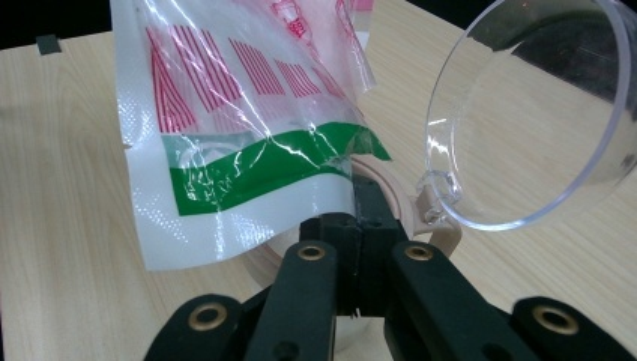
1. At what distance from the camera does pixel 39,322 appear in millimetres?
190 millimetres
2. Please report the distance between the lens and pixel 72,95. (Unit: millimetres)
331 millimetres
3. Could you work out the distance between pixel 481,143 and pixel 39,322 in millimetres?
258 millimetres
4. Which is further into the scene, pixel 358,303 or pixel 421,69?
pixel 421,69
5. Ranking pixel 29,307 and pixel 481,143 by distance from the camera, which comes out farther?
pixel 29,307
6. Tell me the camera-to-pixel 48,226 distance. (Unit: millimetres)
231 millimetres
